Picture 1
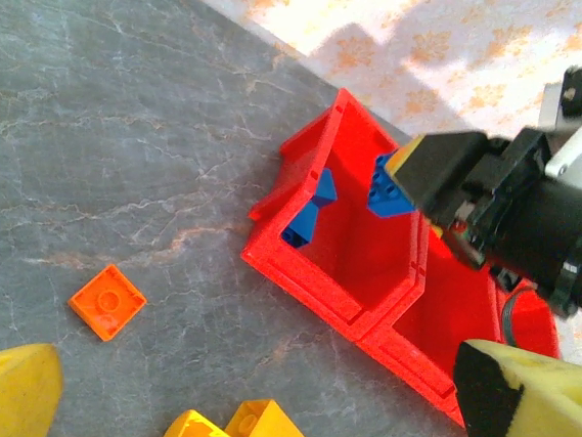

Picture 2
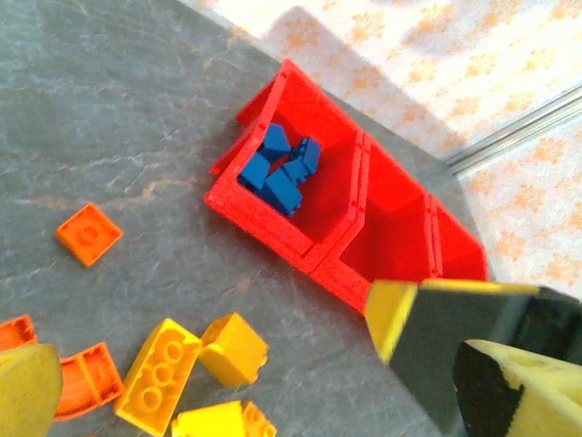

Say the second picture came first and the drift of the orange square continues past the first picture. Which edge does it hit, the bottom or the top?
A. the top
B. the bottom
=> B.
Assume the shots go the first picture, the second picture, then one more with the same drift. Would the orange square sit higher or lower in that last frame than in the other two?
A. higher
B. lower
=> A.
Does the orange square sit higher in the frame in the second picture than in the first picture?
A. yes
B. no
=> A.
